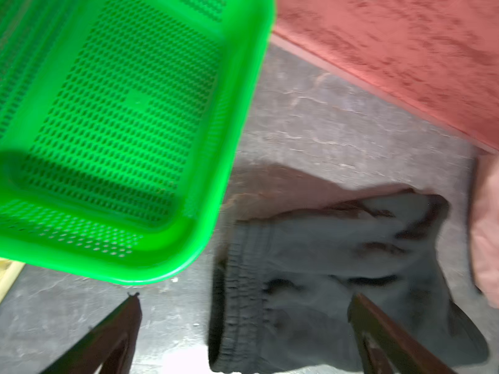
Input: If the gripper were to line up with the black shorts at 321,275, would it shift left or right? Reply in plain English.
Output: Easy: right.
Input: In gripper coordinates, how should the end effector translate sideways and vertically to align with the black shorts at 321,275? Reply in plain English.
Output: It's 11.4 centimetres right and 16.1 centimetres down.
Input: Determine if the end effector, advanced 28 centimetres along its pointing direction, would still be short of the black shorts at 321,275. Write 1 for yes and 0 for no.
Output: 0
